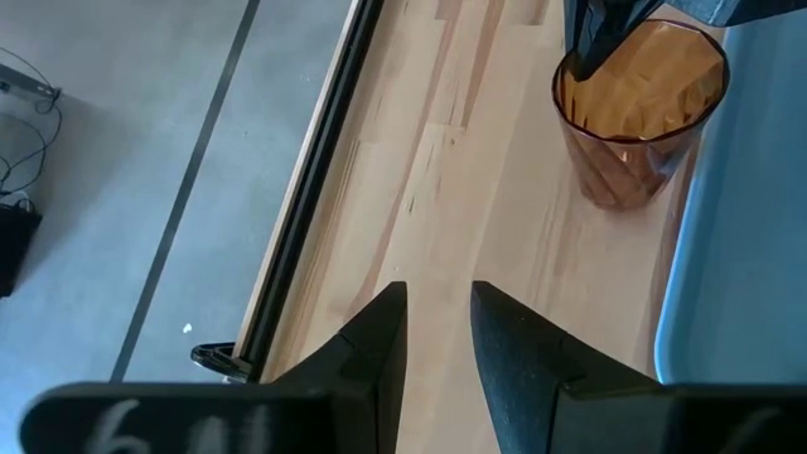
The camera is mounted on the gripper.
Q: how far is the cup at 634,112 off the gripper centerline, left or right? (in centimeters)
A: Around 15 cm to the right.
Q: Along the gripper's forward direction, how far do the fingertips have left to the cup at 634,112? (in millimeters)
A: It's 194 mm.
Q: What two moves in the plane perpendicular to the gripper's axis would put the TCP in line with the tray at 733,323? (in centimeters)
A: The gripper should go 22 cm to the right and 10 cm down.
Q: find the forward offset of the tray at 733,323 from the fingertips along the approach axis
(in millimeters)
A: It's 151 mm.
